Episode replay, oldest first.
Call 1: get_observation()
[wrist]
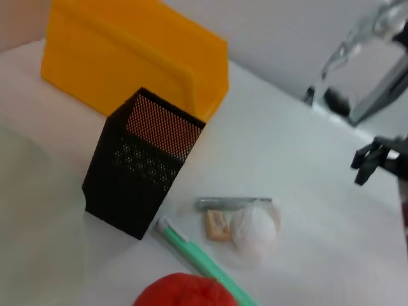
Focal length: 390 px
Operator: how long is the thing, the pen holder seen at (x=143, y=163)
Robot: Approx. 12.6 centimeters.
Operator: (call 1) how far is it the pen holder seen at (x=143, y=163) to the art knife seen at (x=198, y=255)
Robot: Approx. 11.6 centimeters.
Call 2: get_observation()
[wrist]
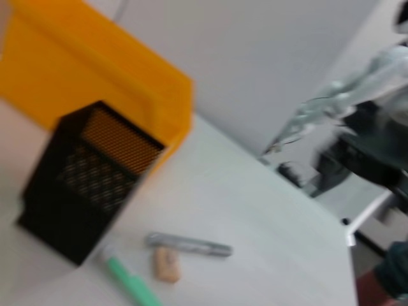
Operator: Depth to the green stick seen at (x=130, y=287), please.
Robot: Approx. 33.1 centimeters.
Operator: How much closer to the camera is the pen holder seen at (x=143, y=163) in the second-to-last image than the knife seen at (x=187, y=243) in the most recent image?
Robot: 9.9 centimeters.
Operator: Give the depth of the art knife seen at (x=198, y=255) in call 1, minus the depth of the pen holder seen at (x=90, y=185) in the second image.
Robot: 8.3 centimeters.
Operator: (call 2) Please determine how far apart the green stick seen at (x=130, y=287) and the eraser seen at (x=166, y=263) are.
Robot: Approx. 5.1 centimeters.
